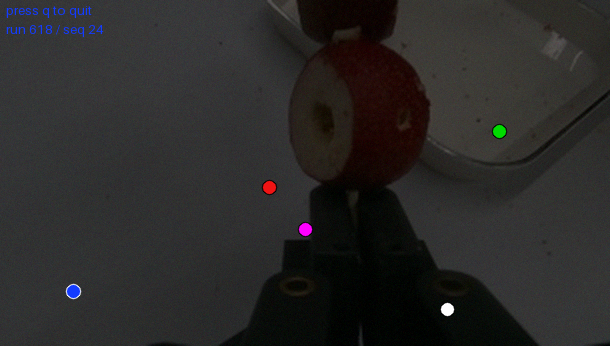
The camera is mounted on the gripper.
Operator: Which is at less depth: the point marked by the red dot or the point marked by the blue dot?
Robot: the point marked by the blue dot
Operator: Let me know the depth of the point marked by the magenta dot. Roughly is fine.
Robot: 15 cm
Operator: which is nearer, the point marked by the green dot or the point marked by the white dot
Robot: the point marked by the white dot
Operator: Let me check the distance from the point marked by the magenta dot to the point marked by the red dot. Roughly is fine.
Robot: 2 cm
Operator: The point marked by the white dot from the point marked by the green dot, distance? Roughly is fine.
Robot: 15 cm
